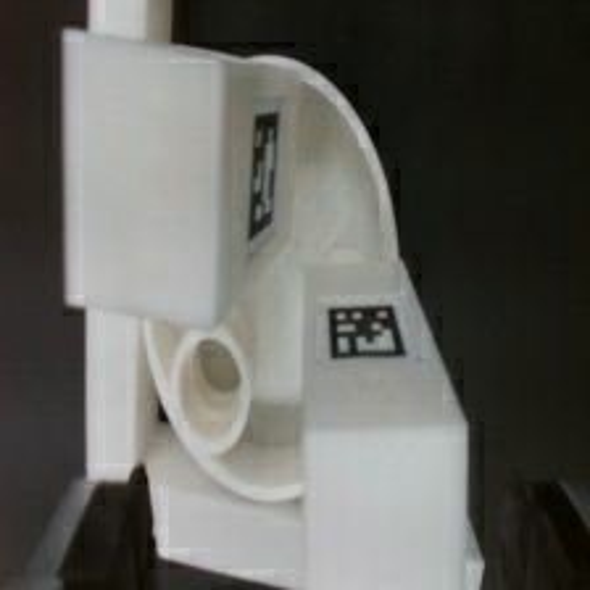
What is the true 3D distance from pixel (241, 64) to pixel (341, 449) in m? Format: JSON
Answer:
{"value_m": 0.056}
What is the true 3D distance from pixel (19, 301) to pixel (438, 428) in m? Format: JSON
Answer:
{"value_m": 0.194}
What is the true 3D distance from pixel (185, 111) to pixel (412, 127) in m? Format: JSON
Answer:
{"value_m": 0.116}
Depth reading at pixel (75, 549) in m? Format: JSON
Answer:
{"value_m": 0.068}
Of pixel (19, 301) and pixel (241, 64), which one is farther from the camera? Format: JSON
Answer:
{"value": "pixel (19, 301)"}
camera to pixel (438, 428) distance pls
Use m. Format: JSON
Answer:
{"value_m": 0.089}
